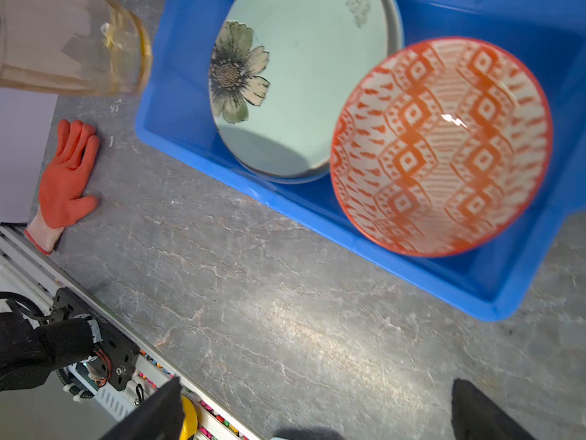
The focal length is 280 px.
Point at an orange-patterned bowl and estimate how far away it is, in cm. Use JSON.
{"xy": [442, 143], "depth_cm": 19.8}
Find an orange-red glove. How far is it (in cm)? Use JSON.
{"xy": [63, 208], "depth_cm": 45.9}
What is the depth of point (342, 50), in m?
0.268
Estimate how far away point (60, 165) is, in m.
0.447
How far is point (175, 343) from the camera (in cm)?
39.1
